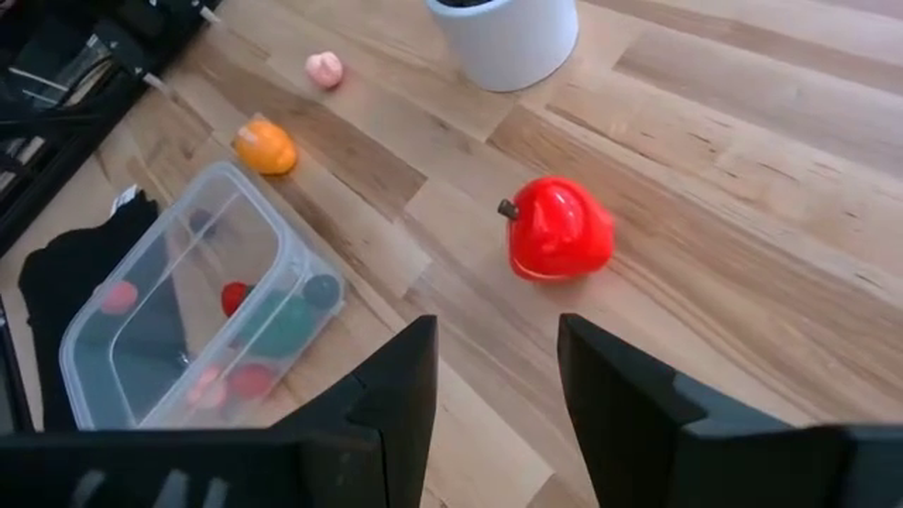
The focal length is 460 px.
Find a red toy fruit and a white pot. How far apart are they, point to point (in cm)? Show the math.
Red toy fruit: pixel (559, 220), depth ≈ 23.5 cm
White pot: pixel (510, 35), depth ≈ 29.4 cm
Offset across the image ≈ 12.5 cm
Depth offset = 29.4 - 23.5 = 5.9 cm
Distance = √(offset across the image² + depth offset²) = √(12.5² + 5.9²) = 13.8 cm
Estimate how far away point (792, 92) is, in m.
0.261
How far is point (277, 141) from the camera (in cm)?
39.9
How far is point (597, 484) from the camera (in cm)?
8.4
